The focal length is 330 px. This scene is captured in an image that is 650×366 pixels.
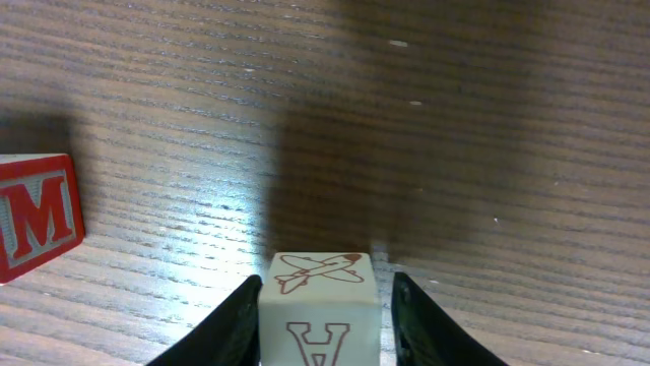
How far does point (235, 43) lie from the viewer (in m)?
0.10

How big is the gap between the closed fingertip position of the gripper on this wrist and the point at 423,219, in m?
0.04

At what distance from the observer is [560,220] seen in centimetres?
10.3

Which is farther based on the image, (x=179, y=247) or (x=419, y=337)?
(x=179, y=247)

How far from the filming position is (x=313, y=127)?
100 millimetres

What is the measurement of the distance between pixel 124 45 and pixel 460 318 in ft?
0.45

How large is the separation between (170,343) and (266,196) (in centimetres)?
6.4

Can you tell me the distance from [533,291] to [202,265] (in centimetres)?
11.0

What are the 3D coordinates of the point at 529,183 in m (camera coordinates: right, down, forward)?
(0.064, 0.001, 0.101)

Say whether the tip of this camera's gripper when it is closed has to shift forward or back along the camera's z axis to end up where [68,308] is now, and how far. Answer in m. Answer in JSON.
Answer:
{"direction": "forward", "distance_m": 0.018}

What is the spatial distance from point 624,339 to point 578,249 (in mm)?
37

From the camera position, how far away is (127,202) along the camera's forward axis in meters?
0.11

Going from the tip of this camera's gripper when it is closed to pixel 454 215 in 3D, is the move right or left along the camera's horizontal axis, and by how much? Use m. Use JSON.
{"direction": "right", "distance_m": 0.042}

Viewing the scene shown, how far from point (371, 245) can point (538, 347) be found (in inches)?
2.71

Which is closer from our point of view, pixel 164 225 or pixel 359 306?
pixel 359 306

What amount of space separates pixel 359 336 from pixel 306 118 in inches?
2.42

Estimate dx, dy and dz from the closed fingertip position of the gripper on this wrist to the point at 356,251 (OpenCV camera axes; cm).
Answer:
(1.1, -1.2, 1.2)

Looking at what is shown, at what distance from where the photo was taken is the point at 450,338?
6.0cm

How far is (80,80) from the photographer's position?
0.10 metres

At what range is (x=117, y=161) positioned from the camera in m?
0.10

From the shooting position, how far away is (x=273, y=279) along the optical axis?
8.8 cm

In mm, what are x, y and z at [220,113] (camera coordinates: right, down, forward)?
(-31, -21, 100)

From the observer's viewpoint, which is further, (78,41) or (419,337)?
(78,41)

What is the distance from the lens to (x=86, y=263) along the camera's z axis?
11.0cm

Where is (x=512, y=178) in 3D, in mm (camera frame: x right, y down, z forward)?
(59, -1, 101)
